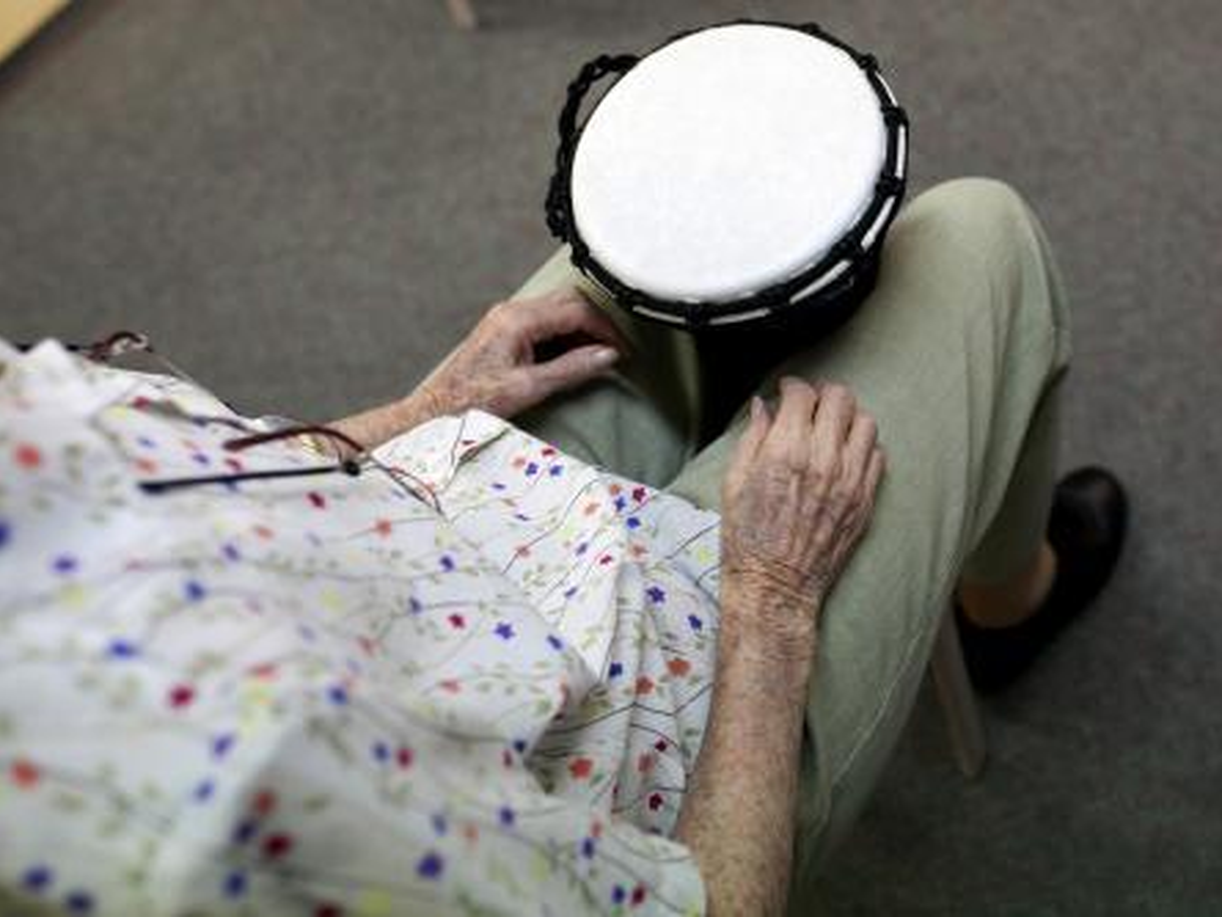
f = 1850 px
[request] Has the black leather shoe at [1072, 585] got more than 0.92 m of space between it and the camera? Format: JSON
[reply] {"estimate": true}
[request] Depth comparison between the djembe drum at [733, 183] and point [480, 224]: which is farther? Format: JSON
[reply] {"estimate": "point [480, 224]"}
